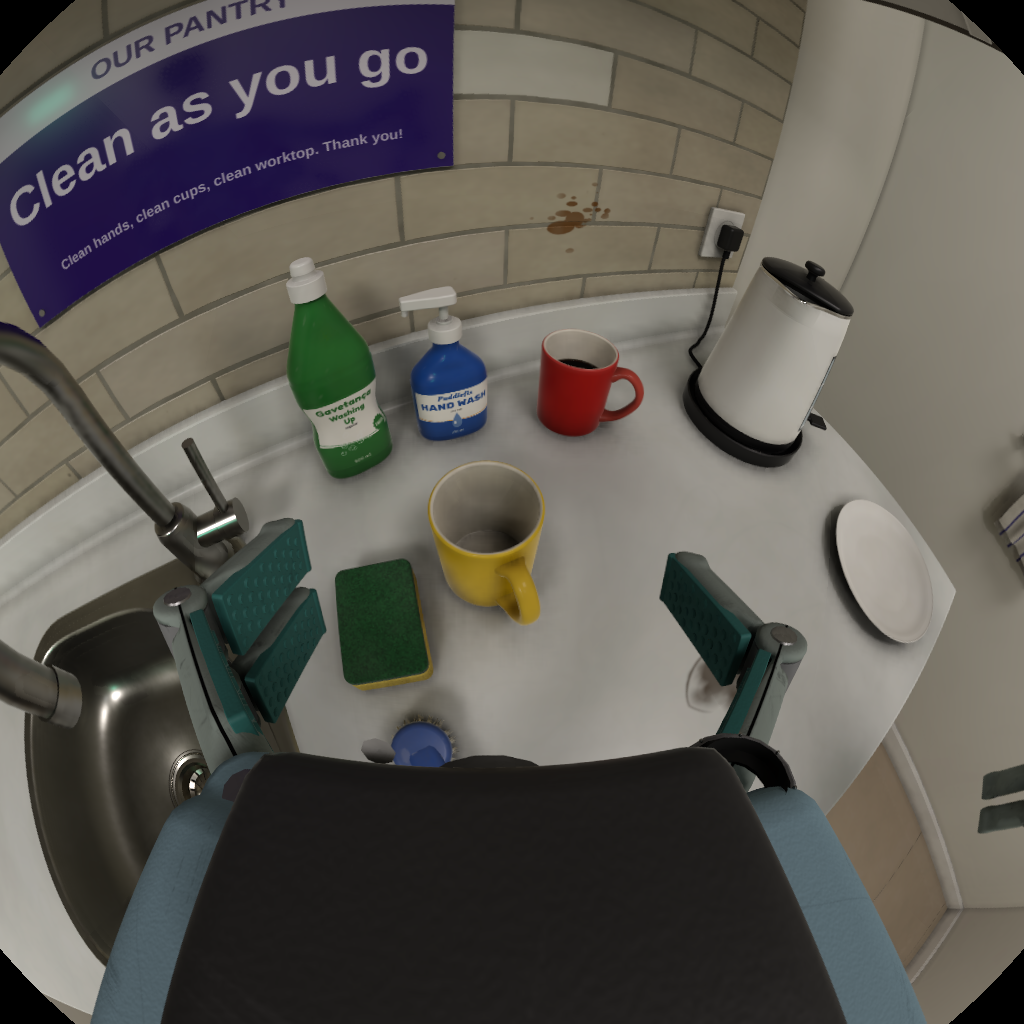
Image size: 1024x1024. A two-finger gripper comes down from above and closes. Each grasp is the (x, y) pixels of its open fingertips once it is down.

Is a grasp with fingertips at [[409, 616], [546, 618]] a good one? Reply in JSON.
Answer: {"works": false, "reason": "slips"}

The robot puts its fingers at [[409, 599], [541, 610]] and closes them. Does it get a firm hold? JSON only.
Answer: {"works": false, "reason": "slips"}

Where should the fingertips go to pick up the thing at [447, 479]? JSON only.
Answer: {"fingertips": [[423, 542], [548, 550]]}

